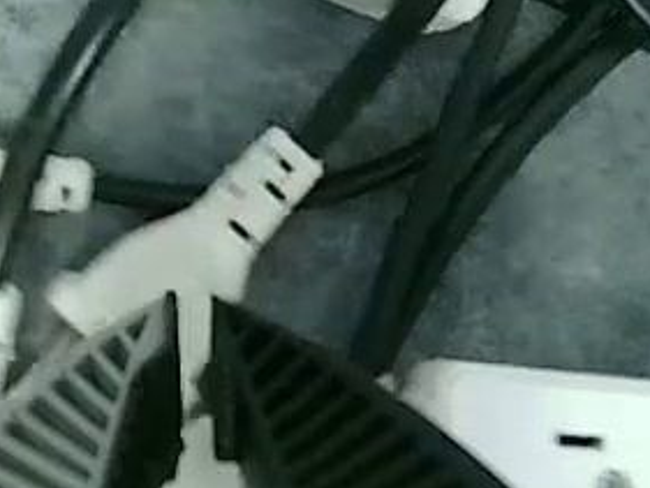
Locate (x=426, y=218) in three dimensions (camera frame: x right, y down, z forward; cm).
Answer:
(1.5, -0.4, 15.2)

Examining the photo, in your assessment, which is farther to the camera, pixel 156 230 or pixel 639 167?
pixel 639 167

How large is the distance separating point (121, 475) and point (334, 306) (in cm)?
6.5

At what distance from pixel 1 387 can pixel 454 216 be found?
68mm

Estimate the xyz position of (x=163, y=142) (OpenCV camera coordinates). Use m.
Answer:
(-0.024, -0.015, 0.151)

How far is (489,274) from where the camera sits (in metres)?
0.162

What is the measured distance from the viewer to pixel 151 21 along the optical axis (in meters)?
0.150

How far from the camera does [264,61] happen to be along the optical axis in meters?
0.153

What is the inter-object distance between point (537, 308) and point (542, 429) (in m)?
0.024

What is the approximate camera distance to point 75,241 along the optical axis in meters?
0.149

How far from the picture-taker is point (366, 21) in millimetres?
156

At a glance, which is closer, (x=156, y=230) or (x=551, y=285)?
(x=156, y=230)

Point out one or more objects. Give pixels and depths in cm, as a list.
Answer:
- white plug (211,237): 14.2 cm

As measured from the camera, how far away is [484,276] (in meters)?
0.162

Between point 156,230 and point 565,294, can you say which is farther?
point 565,294

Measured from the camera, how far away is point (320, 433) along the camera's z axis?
0.103 m

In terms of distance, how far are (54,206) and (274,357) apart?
0.152ft

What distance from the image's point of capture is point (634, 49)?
159 mm
